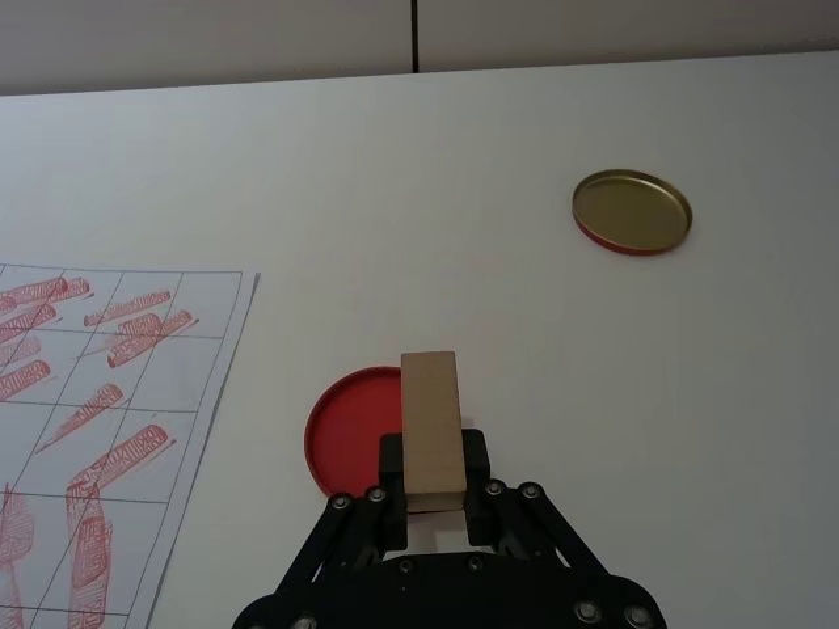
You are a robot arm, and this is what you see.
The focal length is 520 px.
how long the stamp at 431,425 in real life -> 5.0 centimetres
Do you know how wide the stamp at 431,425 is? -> 1.9 centimetres
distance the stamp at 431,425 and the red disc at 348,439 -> 6.7 centimetres
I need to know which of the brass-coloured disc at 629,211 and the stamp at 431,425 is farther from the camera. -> the brass-coloured disc
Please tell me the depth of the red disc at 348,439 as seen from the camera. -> 21.9 centimetres
